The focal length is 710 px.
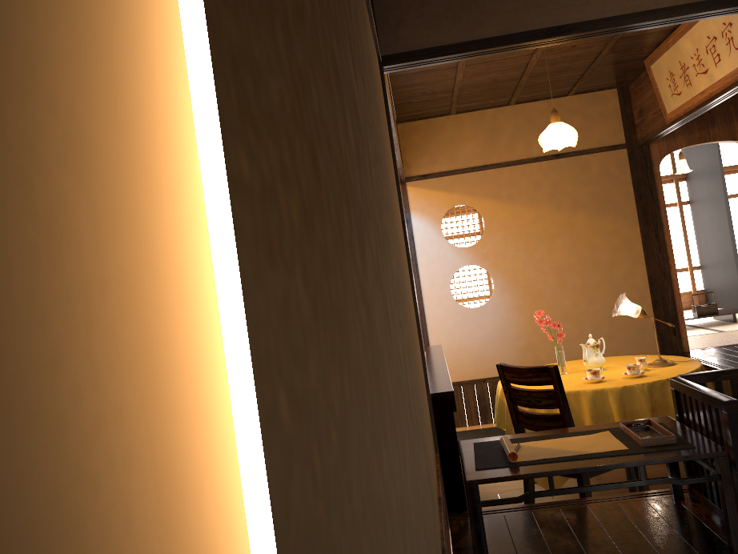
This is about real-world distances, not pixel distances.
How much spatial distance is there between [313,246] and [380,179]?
3.58ft

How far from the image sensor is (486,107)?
6915 mm

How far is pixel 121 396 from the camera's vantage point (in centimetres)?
28

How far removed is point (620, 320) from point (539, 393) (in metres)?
3.46

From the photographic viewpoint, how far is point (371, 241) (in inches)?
35.7

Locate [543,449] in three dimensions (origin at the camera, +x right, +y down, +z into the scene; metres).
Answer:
(0.66, 0.65, 2.74)

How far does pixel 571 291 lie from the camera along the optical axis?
6877 millimetres

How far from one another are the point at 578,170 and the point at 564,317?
142 centimetres

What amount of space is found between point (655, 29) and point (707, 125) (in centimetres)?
200

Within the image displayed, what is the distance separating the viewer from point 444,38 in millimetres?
3103

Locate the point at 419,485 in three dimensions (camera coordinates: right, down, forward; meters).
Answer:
(0.09, 0.37, 1.26)

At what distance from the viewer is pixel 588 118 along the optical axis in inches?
270

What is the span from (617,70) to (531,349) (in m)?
2.68

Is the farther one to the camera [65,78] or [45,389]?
[65,78]

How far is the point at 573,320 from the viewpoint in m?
6.88

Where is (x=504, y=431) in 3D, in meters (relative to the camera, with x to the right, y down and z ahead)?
(1.23, 1.40, 6.51)

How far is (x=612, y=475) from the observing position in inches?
190

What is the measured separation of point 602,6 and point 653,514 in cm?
212

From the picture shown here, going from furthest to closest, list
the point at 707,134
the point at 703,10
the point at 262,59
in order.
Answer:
the point at 707,134 > the point at 703,10 > the point at 262,59

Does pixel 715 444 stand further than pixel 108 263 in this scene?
Yes

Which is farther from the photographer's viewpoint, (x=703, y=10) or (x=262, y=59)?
(x=703, y=10)

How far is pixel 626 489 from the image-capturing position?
4.53 m

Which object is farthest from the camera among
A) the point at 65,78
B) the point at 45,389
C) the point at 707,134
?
the point at 707,134
